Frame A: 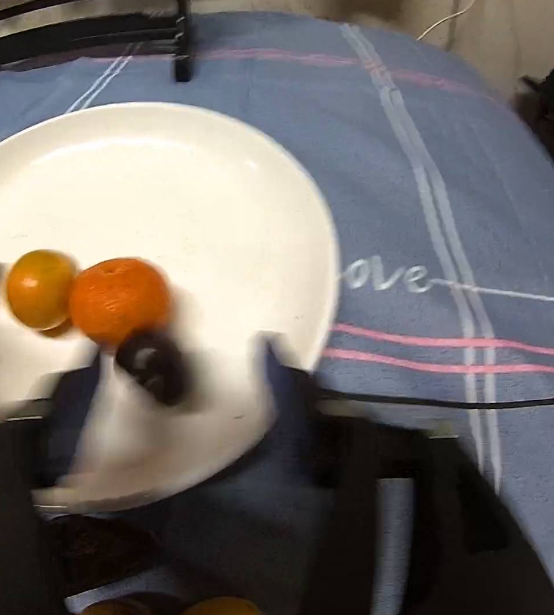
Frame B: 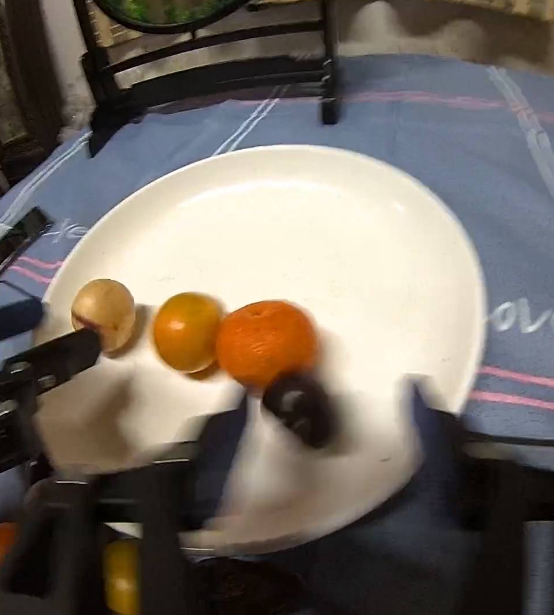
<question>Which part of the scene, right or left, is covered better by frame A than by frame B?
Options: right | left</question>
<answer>right</answer>
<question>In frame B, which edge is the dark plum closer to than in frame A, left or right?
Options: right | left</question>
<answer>right</answer>
